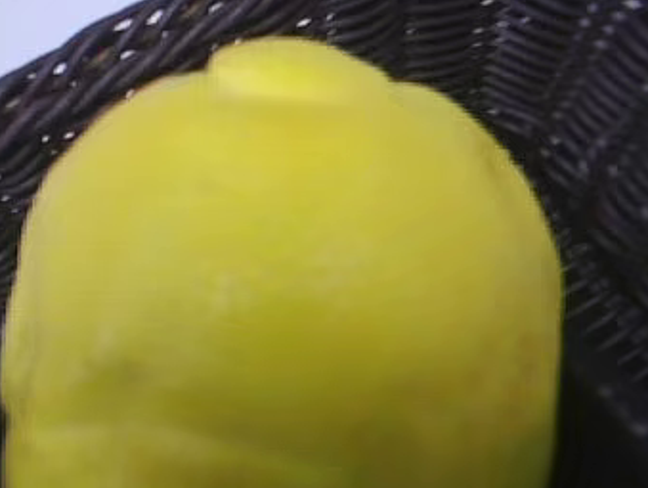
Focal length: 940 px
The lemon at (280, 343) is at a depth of 7.7 cm.
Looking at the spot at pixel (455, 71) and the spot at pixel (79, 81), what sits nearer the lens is the spot at pixel (79, 81).
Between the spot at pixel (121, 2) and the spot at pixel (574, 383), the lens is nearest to the spot at pixel (574, 383).
